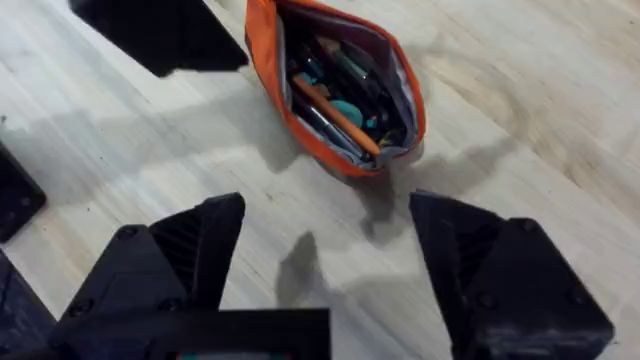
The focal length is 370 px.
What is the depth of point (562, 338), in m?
0.09
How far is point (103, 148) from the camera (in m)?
0.41
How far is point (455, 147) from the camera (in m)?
0.37
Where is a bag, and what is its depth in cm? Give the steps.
Pixel: (278, 18)
Opposite edges: (277, 107), (394, 38)
Size in the image = √((394 - 277)² + (107 - 38)²) = 136 px
Actual size ≈ 10.8 cm
Depth = focal length · actual size / size in the image = 370 · 10.8 / 136 = 29.4 cm
